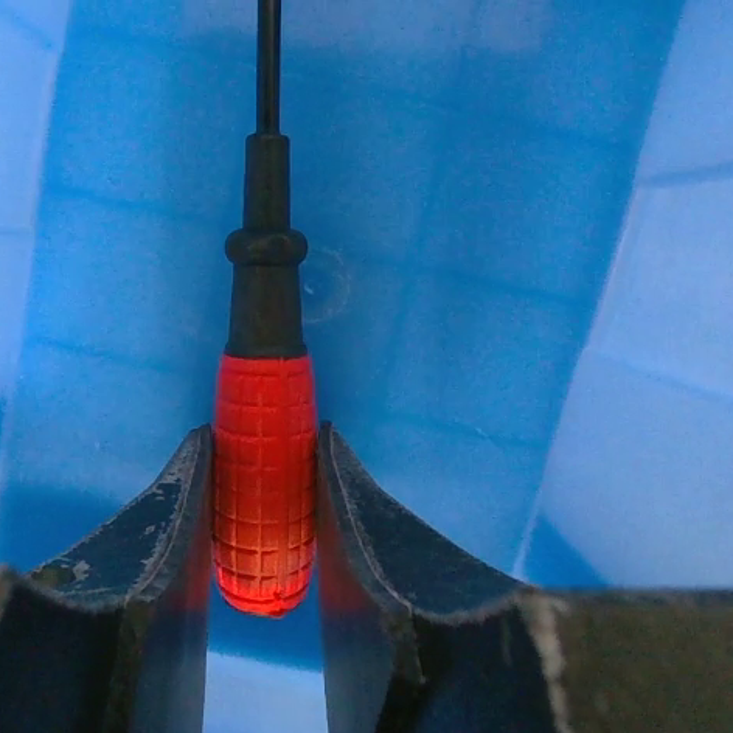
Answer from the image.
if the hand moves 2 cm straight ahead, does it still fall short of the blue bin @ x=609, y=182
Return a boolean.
True
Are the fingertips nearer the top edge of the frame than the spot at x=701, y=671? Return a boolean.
True
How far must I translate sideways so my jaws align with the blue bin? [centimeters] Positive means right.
+7.5
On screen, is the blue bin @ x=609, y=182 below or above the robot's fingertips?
Above
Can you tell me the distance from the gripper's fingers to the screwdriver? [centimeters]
2.2
